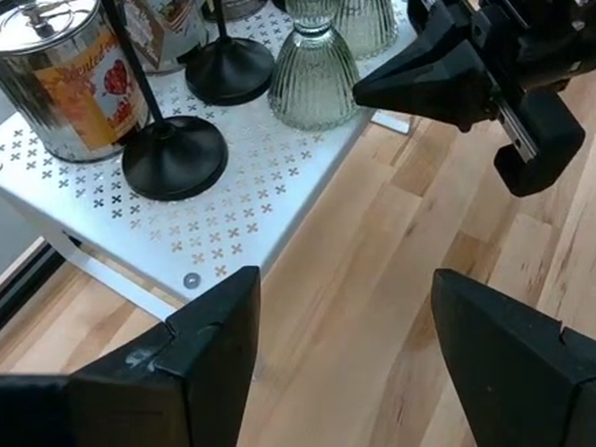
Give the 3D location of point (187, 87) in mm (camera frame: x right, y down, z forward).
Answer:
(-83, -103, 334)

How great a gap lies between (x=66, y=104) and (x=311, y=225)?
25.0 centimetres

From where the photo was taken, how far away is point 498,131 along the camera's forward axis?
497mm

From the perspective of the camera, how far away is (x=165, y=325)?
0.250 feet

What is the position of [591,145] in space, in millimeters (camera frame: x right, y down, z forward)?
(326, -87, 479)

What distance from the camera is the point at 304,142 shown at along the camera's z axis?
30.1cm

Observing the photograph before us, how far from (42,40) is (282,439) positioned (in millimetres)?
316

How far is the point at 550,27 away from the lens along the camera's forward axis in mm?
245

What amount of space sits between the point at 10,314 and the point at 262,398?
0.815 feet

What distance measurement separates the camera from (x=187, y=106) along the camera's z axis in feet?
1.063

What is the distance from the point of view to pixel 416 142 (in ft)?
1.625

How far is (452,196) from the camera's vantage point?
0.455 meters

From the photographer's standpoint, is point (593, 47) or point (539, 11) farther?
point (593, 47)

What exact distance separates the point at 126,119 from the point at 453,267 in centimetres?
30.8

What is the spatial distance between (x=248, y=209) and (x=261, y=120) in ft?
0.244

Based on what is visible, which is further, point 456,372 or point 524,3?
point 524,3

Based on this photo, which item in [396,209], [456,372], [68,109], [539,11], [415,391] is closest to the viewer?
[456,372]

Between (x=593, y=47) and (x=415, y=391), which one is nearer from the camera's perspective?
(x=593, y=47)

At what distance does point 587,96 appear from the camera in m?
0.518

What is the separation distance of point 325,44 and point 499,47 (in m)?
0.108

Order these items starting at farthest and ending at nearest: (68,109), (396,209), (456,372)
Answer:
1. (396,209)
2. (68,109)
3. (456,372)

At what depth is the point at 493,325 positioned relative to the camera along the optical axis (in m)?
0.077

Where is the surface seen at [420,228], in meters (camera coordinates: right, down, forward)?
(0.123, 0.005, 0.439)
